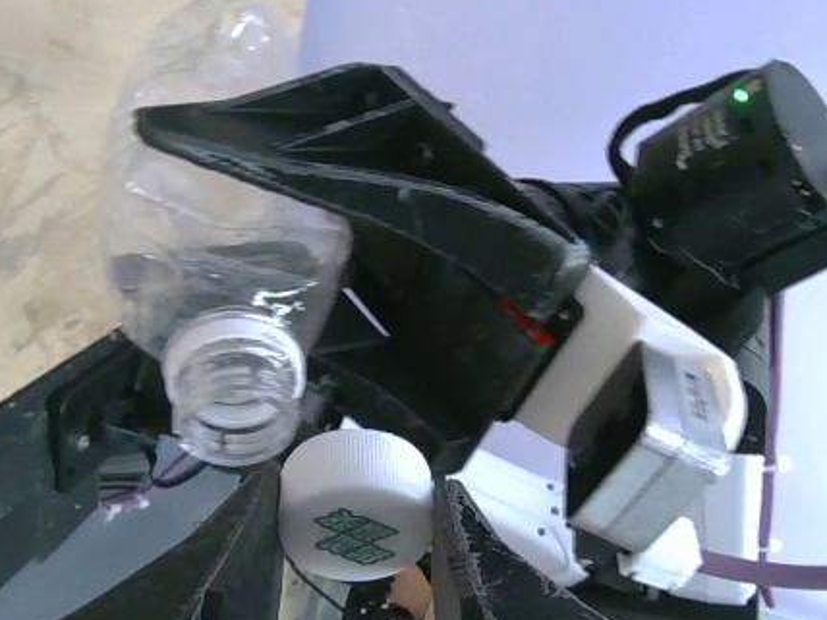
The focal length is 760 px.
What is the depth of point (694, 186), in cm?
25.4
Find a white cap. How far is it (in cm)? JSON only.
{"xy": [356, 485], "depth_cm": 12.9}
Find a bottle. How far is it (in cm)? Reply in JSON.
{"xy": [227, 265], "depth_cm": 18.9}
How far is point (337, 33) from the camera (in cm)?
68.8
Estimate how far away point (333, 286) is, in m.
0.208
